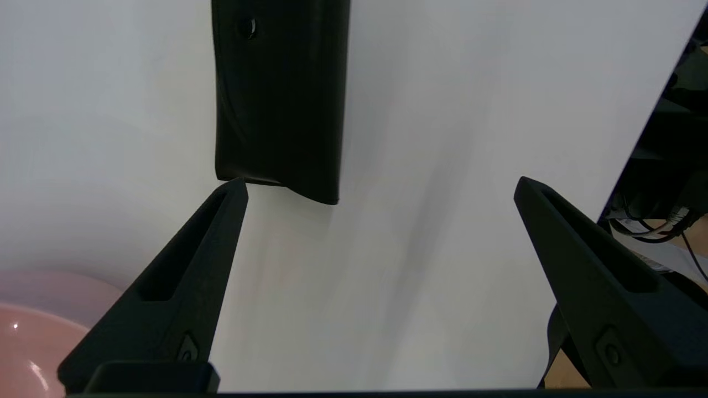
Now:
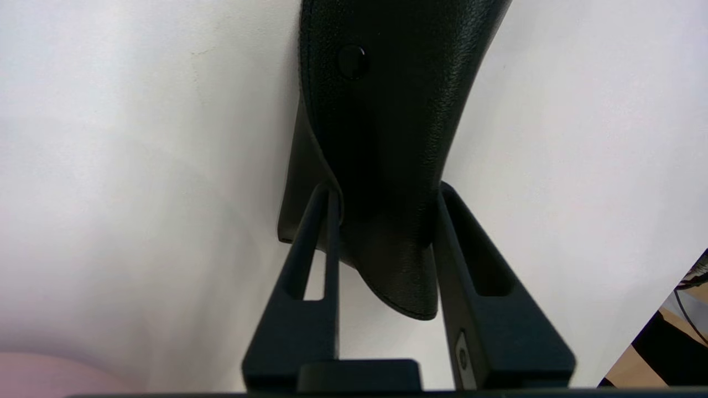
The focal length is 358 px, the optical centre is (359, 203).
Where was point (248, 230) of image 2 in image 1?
[212, 179]
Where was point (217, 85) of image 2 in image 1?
[176, 78]
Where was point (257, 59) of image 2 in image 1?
[200, 58]
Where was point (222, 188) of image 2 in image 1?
[189, 149]
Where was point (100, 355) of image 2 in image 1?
[121, 281]
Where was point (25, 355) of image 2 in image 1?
[73, 278]
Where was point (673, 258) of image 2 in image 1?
[586, 188]
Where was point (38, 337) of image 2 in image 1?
[80, 266]
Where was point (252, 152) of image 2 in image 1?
[206, 122]
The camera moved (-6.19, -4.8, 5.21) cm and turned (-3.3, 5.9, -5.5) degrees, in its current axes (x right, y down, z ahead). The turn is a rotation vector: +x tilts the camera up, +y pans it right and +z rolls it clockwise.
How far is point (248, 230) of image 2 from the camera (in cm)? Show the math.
Same point in image 1: (212, 179)
Lens distortion: small
Without the rotation = (212, 179) rotated by (3.3, -5.9, 5.5) degrees = (170, 140)
Disparity in y = 140 - 230 = -90 px
Pixels from centre = 140 - 203 = -63 px
Depth = (focal length · move down - pixels from centre · move ahead) / disparity = (358 · (-4.8) - (-63) · 5.21) / (-90) = (-1718.4 - (-328.23)) / (-90) = -1390.17 / (-90) = 15.4 cm
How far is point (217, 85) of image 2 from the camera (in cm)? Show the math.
Same point in image 1: (176, 78)
Lens distortion: small
Without the rotation = (176, 78) rotated by (3.3, -5.9, 5.5) degrees = (137, 25)
Disparity in x = 137 - 217 = -80 px
Pixels from centre = 137 - 359 = -222 px
Depth = (focal length · move right - pixels from centre · move ahead) / disparity = (358 · (-6.19) - (-222) · 5.21) / (-80) = (-2216.02 - (-1156.62)) / (-80) = -1059.4 / (-80) = 13.2 cm
